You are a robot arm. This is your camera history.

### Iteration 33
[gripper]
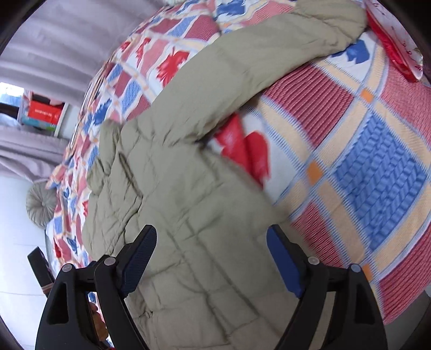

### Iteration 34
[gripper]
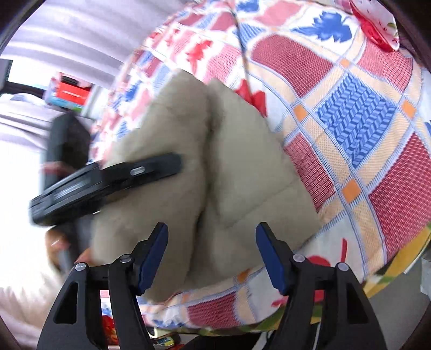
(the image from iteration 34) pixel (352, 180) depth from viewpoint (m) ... 0.117
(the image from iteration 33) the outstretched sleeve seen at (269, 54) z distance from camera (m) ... 0.147
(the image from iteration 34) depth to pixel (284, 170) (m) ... 0.147
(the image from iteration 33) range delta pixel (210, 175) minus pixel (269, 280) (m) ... 0.061
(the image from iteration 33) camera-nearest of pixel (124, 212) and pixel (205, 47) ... pixel (205, 47)
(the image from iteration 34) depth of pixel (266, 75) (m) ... 0.200
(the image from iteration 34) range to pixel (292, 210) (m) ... 0.138
